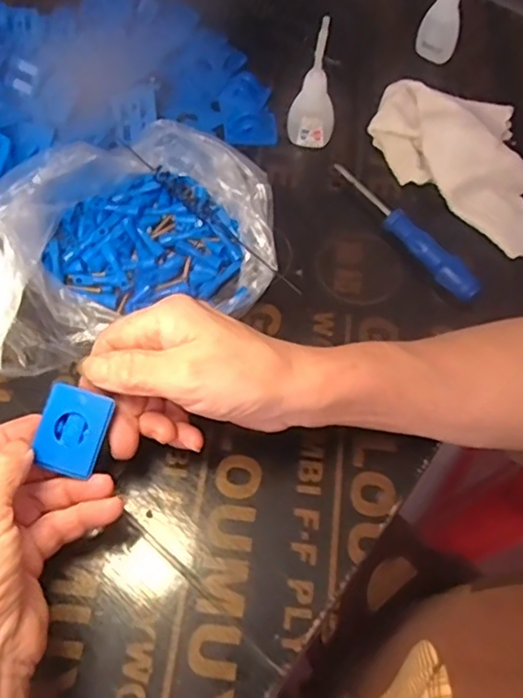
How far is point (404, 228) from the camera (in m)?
0.437
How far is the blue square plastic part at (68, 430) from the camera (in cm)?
31.9
